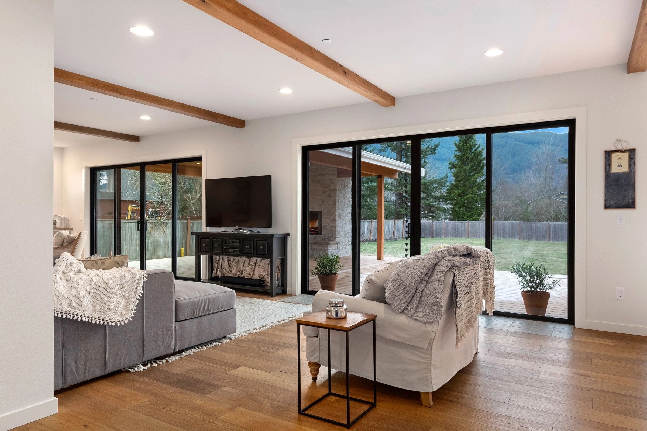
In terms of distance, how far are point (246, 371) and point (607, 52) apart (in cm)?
398

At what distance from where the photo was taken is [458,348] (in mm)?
2850

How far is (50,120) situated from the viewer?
2.43m

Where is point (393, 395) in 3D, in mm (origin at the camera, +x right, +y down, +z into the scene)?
(425, 1098, 2713)

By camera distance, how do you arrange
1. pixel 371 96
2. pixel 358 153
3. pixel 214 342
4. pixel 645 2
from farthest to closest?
1. pixel 358 153
2. pixel 371 96
3. pixel 214 342
4. pixel 645 2

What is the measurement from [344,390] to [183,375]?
1.12 metres

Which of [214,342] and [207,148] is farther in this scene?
[207,148]

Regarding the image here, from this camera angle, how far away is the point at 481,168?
4.93 m

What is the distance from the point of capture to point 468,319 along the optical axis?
2.72 meters

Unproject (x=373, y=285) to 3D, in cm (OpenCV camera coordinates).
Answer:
(31, 44, 275)

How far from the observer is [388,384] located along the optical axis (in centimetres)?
265

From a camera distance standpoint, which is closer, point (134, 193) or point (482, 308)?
point (482, 308)

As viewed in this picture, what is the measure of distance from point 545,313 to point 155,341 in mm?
3771

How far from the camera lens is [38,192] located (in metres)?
2.39

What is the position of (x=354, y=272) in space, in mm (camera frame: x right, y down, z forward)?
(406, 744, 5809)

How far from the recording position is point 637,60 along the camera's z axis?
148 inches

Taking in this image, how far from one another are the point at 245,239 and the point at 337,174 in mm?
1543

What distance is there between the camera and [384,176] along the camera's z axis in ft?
18.2

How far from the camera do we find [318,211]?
6.05 meters

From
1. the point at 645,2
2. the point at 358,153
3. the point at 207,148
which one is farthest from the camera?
the point at 207,148

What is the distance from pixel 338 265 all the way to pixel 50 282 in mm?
3878

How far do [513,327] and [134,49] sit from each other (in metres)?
4.30

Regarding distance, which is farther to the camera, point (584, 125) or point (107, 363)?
point (584, 125)
